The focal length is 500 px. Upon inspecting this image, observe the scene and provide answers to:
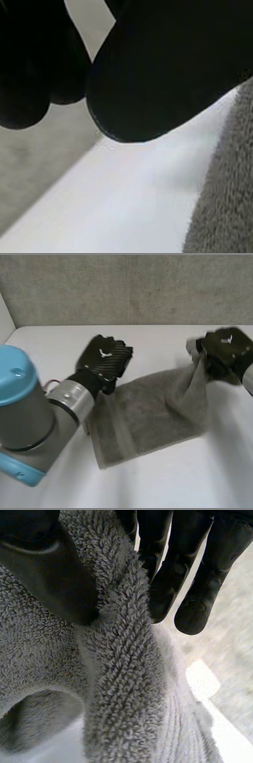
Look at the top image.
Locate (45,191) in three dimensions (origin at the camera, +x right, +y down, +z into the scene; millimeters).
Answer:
(-124, 98, 754)

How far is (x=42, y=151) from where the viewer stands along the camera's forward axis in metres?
0.76

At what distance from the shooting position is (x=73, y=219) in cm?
59.9

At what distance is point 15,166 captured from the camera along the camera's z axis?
73.1 centimetres

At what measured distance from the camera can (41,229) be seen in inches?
24.76

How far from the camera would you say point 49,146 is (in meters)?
0.77

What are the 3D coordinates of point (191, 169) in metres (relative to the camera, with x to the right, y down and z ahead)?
(0.066, 0.045, 0.531)

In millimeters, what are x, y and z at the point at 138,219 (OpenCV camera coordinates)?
(11, 93, 502)

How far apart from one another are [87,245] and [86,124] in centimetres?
32.9

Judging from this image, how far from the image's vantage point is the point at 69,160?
0.79m

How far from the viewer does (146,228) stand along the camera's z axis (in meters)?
0.48

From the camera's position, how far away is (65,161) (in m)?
0.78

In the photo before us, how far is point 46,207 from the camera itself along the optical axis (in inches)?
27.24
